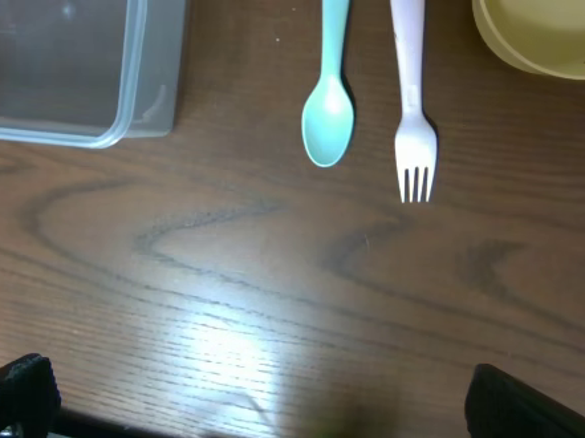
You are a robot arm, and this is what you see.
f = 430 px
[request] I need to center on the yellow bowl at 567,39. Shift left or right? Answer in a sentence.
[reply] For alignment with the yellow bowl at 567,39, the direction of travel is right.
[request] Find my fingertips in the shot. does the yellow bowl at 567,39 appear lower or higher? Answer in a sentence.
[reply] The yellow bowl at 567,39 is higher in the shot.
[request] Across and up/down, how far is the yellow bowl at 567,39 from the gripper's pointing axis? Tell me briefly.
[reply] Move 18.5 cm right and 7.3 cm up.
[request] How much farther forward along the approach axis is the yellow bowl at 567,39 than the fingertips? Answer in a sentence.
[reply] The forward distance from the fingertips along the gripper's pointing direction to the yellow bowl at 567,39 is 20.9 cm.
